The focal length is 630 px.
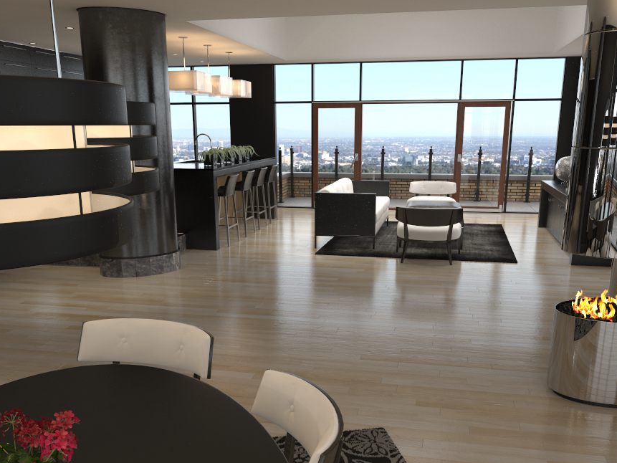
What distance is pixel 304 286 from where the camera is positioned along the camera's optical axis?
257 inches

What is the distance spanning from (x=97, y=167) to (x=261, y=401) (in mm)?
1319

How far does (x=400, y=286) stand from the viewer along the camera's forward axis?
6519 millimetres

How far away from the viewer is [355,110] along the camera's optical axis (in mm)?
12260

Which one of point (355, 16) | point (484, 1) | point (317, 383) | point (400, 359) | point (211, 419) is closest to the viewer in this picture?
point (211, 419)

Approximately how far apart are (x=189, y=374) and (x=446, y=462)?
6.16ft

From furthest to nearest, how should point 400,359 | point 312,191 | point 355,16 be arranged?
point 312,191 > point 355,16 > point 400,359

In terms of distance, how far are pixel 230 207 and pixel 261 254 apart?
2712 millimetres

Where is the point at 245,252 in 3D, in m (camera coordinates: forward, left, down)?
(8.31, 0.83, 0.28)

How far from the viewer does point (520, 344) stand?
4748 millimetres

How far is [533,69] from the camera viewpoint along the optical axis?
38.1ft

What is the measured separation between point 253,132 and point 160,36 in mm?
5884

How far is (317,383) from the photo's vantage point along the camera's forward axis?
400 centimetres

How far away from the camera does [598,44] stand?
11.3ft

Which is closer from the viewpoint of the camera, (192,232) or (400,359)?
(400,359)

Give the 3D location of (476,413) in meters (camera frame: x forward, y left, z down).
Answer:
(3.58, -0.97, 1.05)

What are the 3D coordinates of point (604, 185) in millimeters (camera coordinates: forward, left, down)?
(3483, -1603, -247)

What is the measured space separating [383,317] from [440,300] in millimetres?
805

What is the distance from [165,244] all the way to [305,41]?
19.7 ft

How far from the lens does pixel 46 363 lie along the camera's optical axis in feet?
14.4

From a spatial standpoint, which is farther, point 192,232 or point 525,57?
point 525,57

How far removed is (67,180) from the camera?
939 mm

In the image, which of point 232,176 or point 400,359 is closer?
point 400,359
